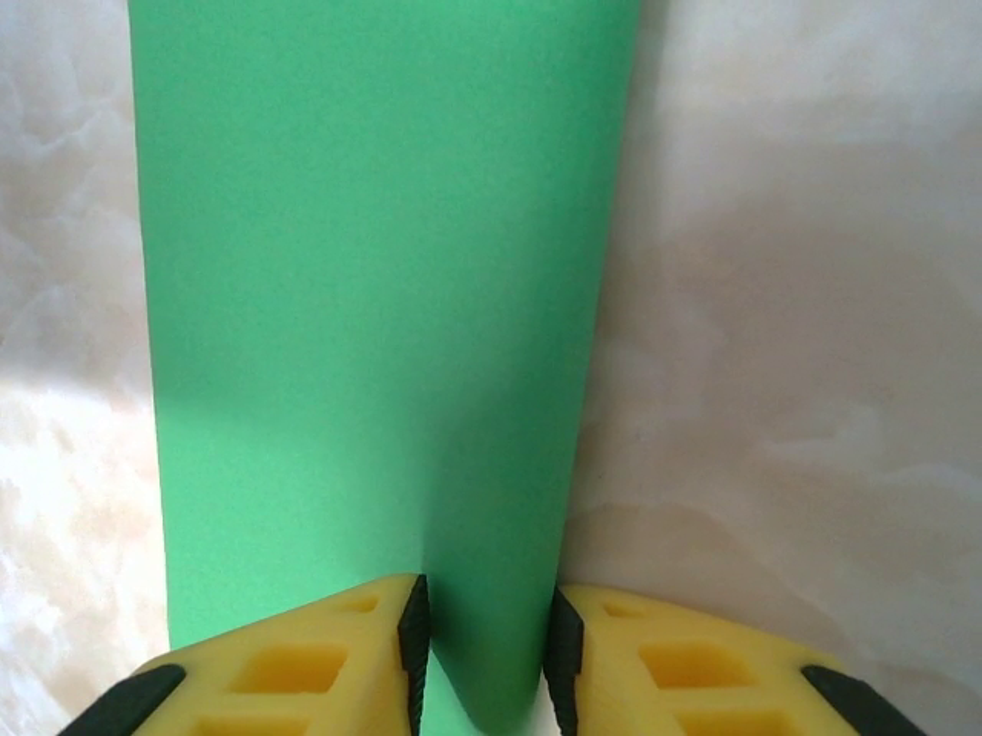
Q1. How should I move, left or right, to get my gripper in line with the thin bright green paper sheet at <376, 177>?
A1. Left

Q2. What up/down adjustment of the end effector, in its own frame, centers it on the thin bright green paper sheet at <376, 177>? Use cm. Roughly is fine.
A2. Up by 6 cm

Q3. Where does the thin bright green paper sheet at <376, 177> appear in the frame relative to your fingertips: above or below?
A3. Above

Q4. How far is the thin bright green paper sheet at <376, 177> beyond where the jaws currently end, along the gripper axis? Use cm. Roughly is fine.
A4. Roughly 2 cm

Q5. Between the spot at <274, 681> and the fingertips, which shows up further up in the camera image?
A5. The fingertips

